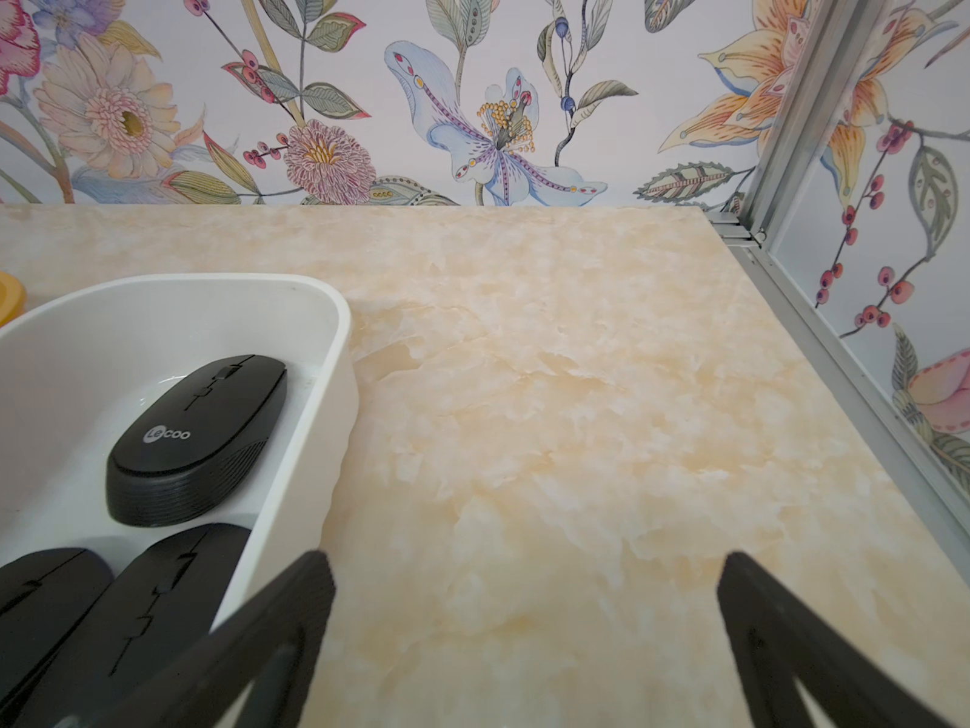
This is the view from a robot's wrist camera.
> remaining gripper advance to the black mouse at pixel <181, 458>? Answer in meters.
0.082
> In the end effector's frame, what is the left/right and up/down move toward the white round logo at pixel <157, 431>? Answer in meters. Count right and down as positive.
[-0.178, 0.032]
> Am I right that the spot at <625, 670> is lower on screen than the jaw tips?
yes
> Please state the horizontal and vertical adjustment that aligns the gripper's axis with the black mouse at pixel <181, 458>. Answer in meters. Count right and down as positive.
[-0.160, 0.038]
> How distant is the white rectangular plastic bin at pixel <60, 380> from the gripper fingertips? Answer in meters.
0.276
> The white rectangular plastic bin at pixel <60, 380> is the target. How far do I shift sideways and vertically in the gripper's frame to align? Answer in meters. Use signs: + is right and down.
[-0.248, 0.022]
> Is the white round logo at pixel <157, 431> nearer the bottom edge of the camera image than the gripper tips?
no
